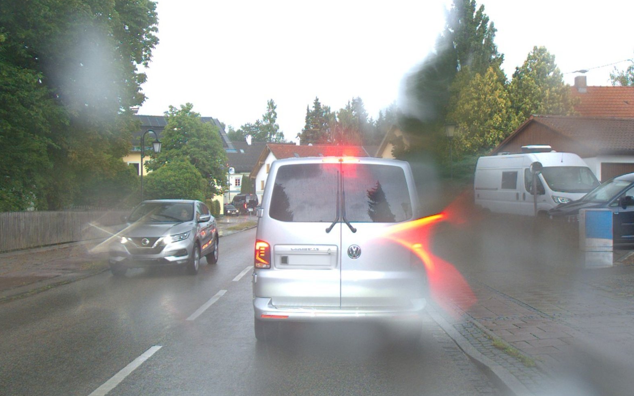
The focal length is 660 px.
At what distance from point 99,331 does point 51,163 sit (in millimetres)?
13714

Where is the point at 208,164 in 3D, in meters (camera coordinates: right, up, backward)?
(-8.68, 2.52, -52.68)

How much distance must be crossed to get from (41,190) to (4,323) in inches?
499

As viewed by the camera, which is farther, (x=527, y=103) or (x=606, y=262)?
(x=527, y=103)

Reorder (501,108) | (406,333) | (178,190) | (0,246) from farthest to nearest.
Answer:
(178,190) > (501,108) > (0,246) > (406,333)

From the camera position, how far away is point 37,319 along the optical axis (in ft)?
28.9

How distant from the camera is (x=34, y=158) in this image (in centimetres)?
1918

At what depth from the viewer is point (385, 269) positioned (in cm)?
655

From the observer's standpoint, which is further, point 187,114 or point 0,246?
point 187,114

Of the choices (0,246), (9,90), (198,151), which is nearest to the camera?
(9,90)

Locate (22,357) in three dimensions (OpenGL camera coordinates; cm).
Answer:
(-290, -150, -653)

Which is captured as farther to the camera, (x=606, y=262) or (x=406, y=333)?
(x=606, y=262)

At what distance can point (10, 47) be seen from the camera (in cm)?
1560

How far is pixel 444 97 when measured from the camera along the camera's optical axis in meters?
30.4

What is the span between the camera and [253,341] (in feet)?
21.2

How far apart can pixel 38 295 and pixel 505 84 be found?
24173 mm

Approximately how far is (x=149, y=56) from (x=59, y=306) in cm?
2066

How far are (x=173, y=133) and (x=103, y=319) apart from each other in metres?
45.6

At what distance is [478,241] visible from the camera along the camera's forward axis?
2162 cm

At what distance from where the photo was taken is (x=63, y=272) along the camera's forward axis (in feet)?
47.9

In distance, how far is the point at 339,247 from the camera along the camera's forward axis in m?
6.50

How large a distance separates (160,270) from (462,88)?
19786 mm

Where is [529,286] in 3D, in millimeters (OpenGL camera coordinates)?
(3782, -1508, -11576)
